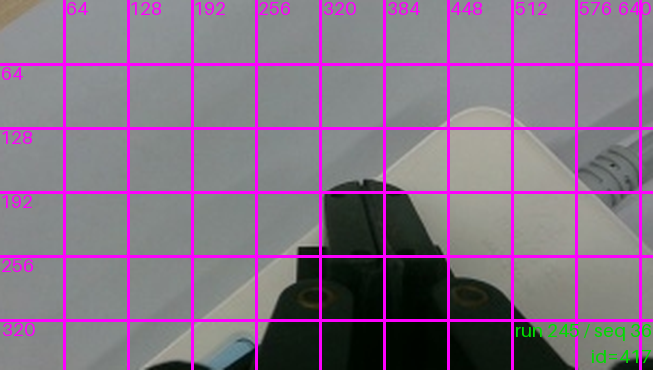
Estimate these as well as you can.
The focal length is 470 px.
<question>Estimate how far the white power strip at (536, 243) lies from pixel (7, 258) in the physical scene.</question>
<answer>Approx. 16.9 centimeters.</answer>
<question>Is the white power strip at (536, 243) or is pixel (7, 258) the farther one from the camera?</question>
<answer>Pixel (7, 258).</answer>
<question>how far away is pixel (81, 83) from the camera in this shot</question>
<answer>Approx. 17.5 centimeters.</answer>
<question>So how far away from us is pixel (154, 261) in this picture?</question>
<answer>Approx. 15.3 centimeters.</answer>
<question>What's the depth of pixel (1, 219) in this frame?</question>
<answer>Approx. 16.6 centimeters.</answer>
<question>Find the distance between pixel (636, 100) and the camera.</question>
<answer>Approx. 14.2 centimeters.</answer>
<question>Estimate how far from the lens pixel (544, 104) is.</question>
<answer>Approx. 14.6 centimeters.</answer>
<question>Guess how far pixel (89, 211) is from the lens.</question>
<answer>Approx. 16.1 centimeters.</answer>
